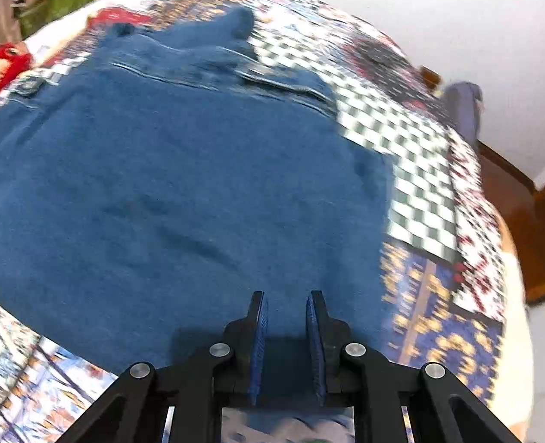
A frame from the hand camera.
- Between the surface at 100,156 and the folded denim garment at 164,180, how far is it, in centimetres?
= 5.0
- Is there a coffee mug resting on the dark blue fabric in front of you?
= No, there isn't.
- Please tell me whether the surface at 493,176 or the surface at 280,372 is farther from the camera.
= surface at 493,176
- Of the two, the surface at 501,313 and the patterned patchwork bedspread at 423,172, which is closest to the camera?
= surface at 501,313
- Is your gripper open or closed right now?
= My gripper is open, with a gap between its two black fingers.
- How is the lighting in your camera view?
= The scene is evenly and fairly brightly lit, so the fabric and patterns are easy to see.
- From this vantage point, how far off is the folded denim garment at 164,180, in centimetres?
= 14.1
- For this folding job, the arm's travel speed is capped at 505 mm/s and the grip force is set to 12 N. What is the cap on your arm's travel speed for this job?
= The arm's travel speed is capped at 505 mm/s.
